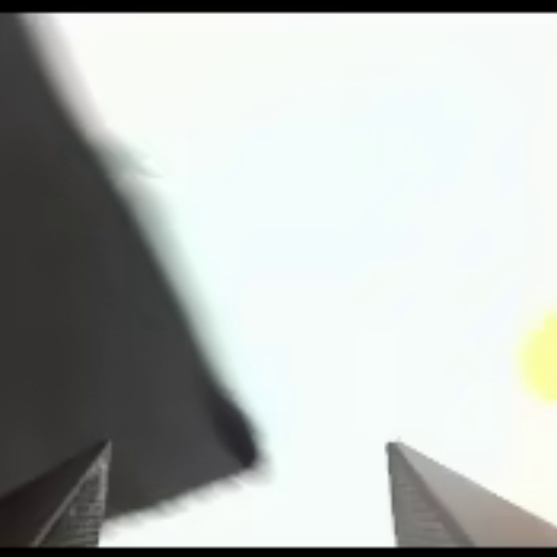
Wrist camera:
estimated depth of the surface at column 345, row 122:
23 centimeters
greater camera distance (the surface at column 504, row 97, the surface at column 4, row 74):
the surface at column 4, row 74
estimated depth of the surface at column 275, row 498:
30 centimeters
point-to-point distance the surface at column 402, row 361–the surface at column 345, row 456:
5 centimeters
the surface at column 402, row 361 distance to camera:
25 centimeters
distance from camera to the surface at column 195, row 431:
31 centimeters
the surface at column 345, row 456 depth estimate:
28 centimeters
